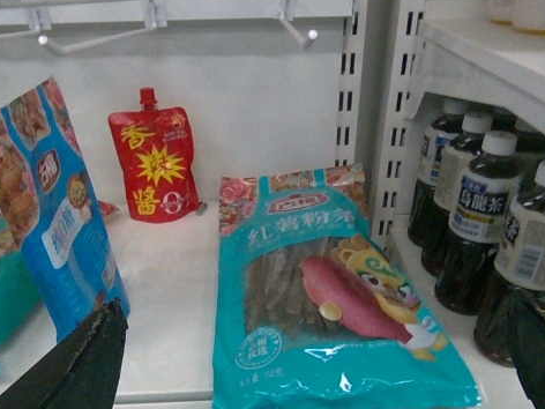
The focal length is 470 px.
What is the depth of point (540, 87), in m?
0.30
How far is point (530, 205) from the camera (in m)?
0.40
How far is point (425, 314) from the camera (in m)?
0.41
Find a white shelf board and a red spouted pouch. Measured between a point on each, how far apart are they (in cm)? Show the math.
White shelf board: at (169, 260), depth ≈ 55.0 cm
Red spouted pouch: at (152, 139), depth ≈ 57.9 cm
Gap in the image plane ≈ 15.1 cm
Depth gap = 57.9 - 55.0 = 2.9 cm
Distance = √(gap in the image plane² + depth gap²) = √(15.1² + 2.9²) = 15.4 cm
